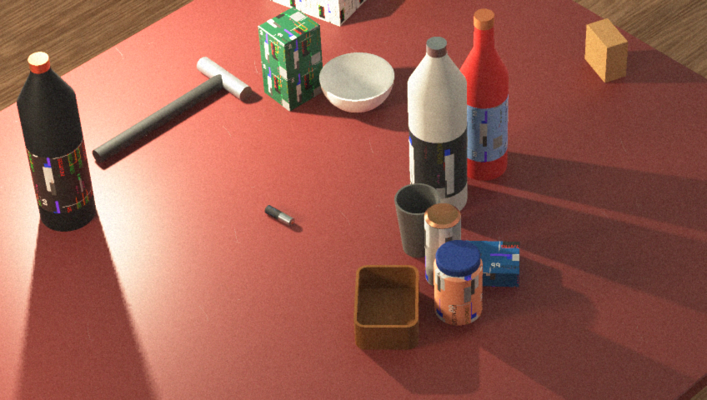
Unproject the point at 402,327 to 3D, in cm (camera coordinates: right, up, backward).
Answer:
(7.0, -18.3, -282.8)

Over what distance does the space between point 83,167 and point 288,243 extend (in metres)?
0.333

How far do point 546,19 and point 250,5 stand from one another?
51.6 centimetres

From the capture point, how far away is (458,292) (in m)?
2.833

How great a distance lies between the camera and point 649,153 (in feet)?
10.302

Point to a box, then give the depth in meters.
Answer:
(291, 57), 3.179 meters

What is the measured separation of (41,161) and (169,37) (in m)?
0.510

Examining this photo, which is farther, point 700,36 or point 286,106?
point 700,36

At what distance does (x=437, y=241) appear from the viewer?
287.2 cm

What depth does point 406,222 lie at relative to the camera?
2937 millimetres

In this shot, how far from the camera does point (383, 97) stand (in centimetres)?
320.5

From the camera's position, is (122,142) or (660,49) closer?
(122,142)

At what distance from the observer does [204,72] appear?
130.24 inches

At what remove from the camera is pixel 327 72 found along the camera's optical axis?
3.255 metres

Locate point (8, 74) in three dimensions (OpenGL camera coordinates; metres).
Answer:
(-0.800, 0.291, -4.595)

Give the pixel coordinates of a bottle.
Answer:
[438, 124]

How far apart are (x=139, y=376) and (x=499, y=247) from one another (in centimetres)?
56.9

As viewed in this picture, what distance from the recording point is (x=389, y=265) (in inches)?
114.86

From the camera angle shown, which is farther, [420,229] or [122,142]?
[122,142]
